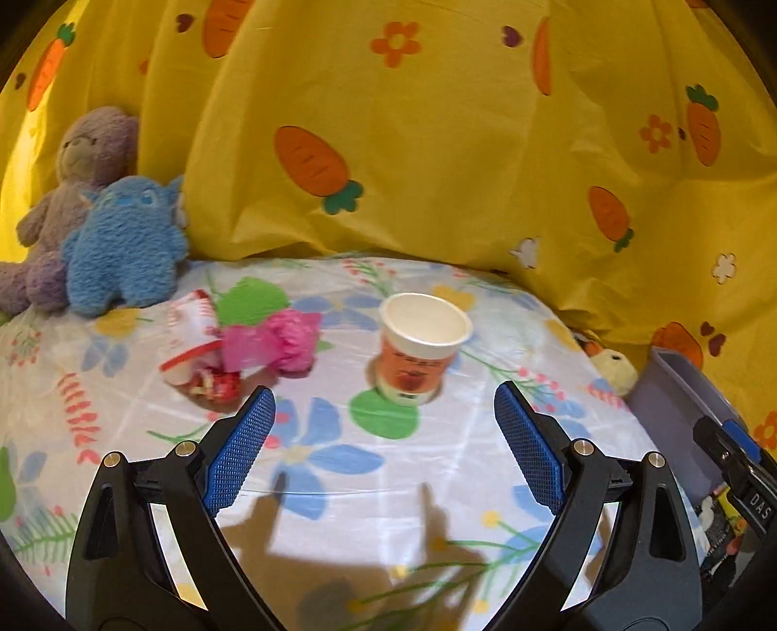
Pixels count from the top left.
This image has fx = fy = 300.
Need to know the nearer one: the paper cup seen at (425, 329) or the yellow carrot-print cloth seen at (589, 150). The paper cup
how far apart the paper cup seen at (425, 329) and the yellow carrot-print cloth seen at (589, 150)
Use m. 0.491 m
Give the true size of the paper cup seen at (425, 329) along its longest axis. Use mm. 96 mm
